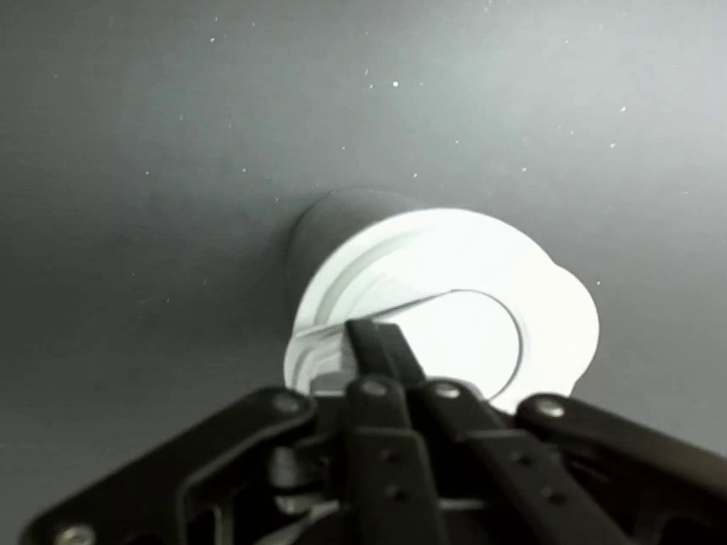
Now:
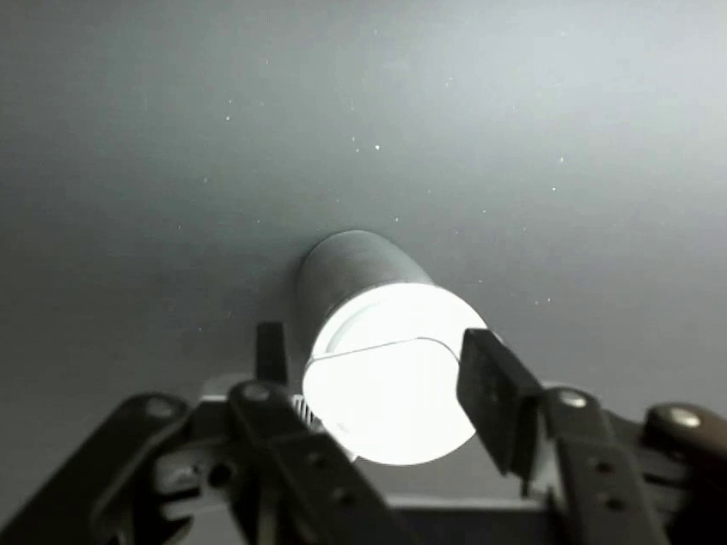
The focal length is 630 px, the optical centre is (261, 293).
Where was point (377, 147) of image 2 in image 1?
[395, 83]
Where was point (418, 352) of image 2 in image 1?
[458, 312]
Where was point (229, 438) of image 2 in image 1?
on the gripper
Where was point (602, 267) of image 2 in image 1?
[666, 246]
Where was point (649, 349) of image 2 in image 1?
[717, 351]
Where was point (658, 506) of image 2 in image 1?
on the gripper
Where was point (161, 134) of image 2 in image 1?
[128, 56]
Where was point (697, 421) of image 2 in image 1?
on the gripper
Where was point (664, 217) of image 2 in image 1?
out of view
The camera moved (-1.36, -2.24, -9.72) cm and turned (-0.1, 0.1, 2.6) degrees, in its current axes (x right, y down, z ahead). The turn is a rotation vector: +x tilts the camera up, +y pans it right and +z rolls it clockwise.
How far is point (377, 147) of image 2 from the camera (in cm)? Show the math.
In image 1: (395, 83)
Lens distortion: small
With the camera's turn undone = (395, 83) rotated by (0.1, -0.1, -2.6) degrees = (384, 76)
Shift in y = 76 - 147 = -71 px
Pixels from centre = 76 - 293 = -217 px
Depth = (focal length * move down - pixels from centre * move ahead) / shift = (630 * (-2.24) - (-217) * (-9.72)) / (-71) = (-1411.2 - 2109.24) / (-71) = -3520.44 / (-71) = 49.6 cm
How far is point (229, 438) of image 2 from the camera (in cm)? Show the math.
In image 1: it moves with the camera, so can't triangulate
Depth ~ 11.9 cm
